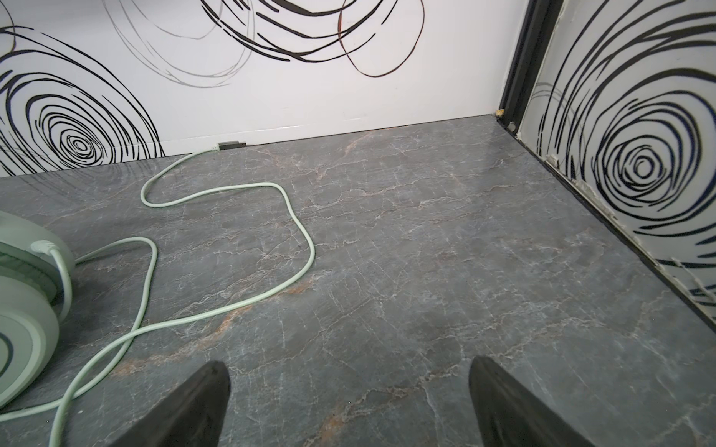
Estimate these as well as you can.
Input: How far into the scene is the point at (x=388, y=367), counting from the camera?
Output: approximately 6.9 inches
Input: How much distance lies between the point at (x=321, y=206) and the point at (x=345, y=248), point to point?
Output: approximately 2.8 inches
Input: does the point at (x=321, y=206) exceed 20 inches in distance from the camera
Output: no
Input: What's the range from the camera to the point at (x=262, y=88)?
Output: approximately 16.2 inches
